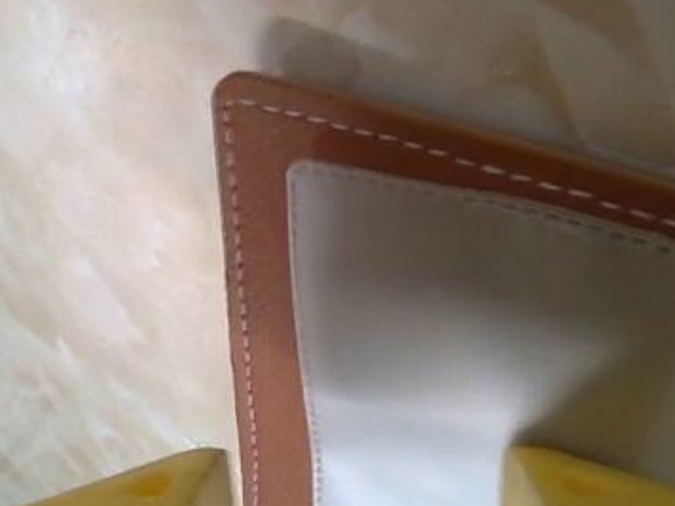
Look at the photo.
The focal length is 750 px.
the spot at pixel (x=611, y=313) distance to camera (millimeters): 76
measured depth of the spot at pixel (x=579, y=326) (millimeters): 79
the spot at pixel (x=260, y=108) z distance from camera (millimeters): 88
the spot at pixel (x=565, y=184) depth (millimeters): 72
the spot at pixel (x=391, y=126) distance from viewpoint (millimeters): 80
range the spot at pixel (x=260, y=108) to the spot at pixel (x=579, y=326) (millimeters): 44
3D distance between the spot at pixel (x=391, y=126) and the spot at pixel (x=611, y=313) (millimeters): 30
